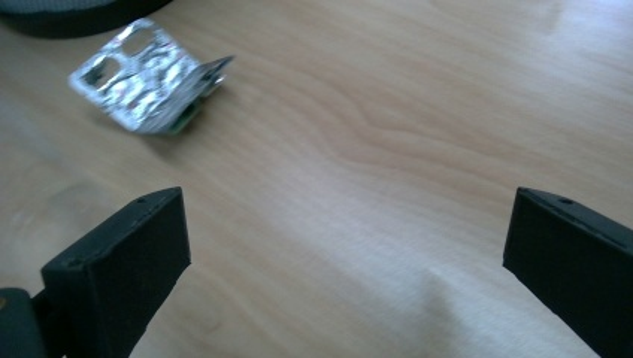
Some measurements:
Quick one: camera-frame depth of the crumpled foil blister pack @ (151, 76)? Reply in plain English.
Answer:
The crumpled foil blister pack @ (151, 76) lies at roughly 18.6 cm from the camera.
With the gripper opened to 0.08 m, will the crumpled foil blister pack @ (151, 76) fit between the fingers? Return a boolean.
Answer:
true
